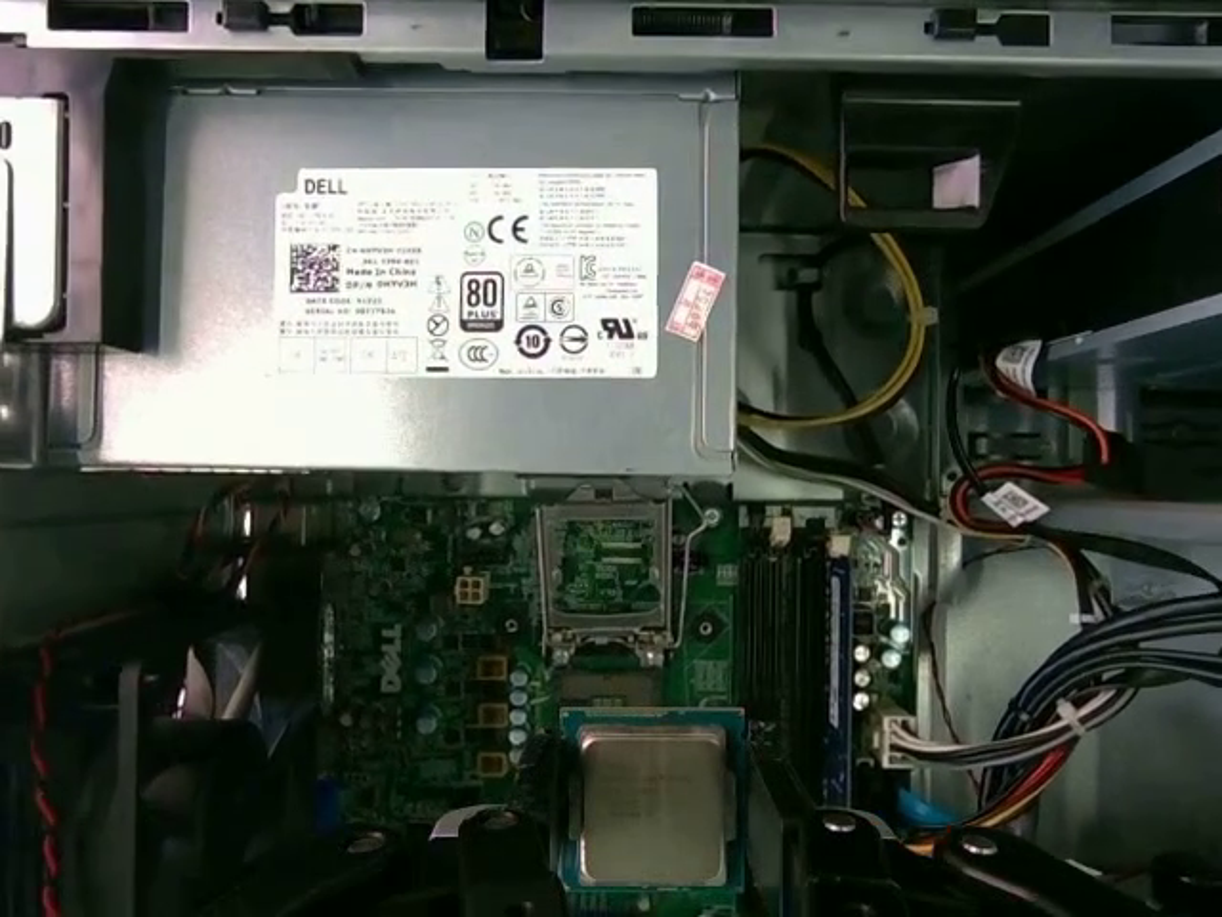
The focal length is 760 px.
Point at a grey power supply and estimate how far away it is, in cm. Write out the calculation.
Location: (422, 268)
Endpoints: (163, 270), (734, 277)
Size in pixels = √((734 - 163)² + (277 - 270)²) = 571 px
True size ≈ 11.6 cm
Depth = focal length × true size / size in pixels = 760 × 11.6 / 571 = 15.4 cm
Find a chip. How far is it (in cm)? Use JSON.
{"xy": [653, 805], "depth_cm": 15.1}
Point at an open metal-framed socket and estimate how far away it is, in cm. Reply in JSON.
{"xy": [611, 575], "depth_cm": 29.3}
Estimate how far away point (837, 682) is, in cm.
26.9
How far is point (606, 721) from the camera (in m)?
0.154
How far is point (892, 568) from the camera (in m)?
0.292
